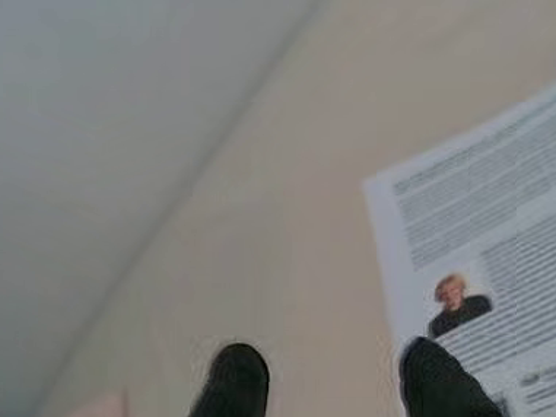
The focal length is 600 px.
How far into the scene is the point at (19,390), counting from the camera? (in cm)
93.0 centimeters

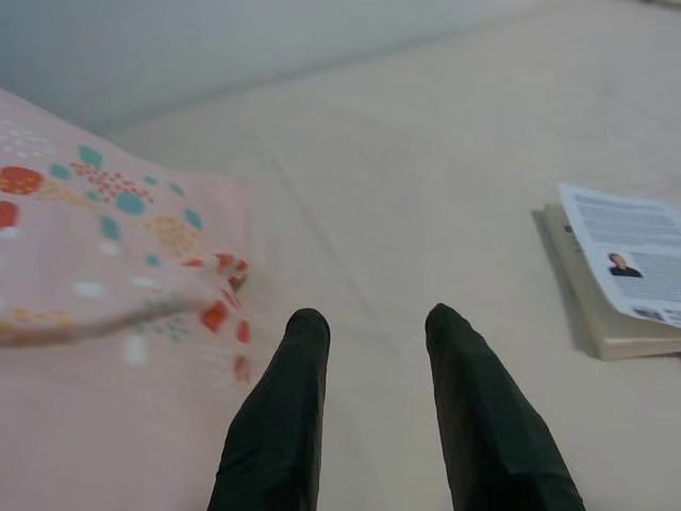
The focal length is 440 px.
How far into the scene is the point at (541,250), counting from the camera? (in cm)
48.8 centimeters

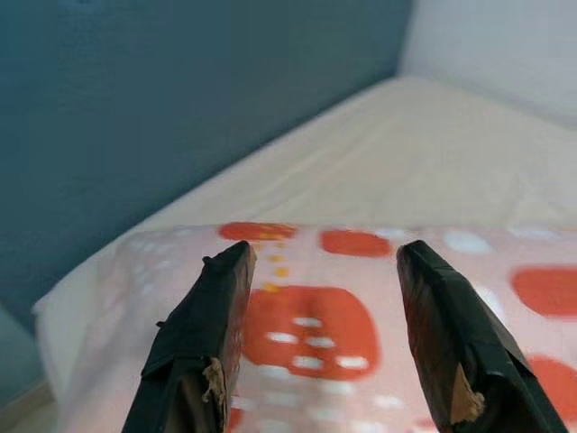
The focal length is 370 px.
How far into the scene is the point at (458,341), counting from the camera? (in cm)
6.8 centimeters

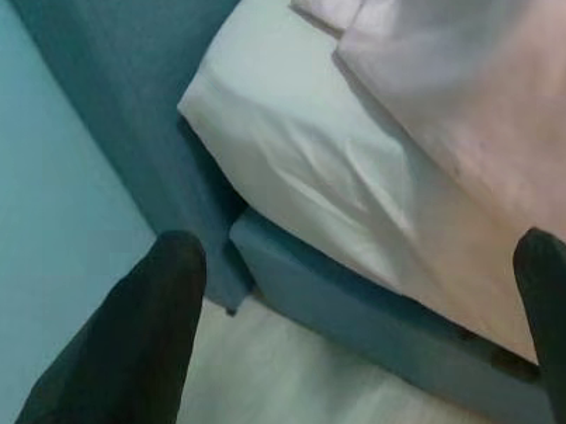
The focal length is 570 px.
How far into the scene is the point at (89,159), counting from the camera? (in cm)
57.8 centimeters

